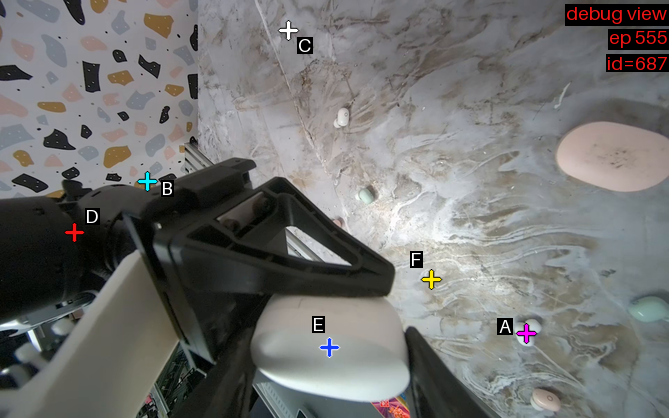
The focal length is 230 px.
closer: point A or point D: point D
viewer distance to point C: 34.9 centimetres
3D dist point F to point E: 25.6 centimetres
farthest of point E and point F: point F
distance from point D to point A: 38.1 centimetres
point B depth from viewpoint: 63.5 centimetres
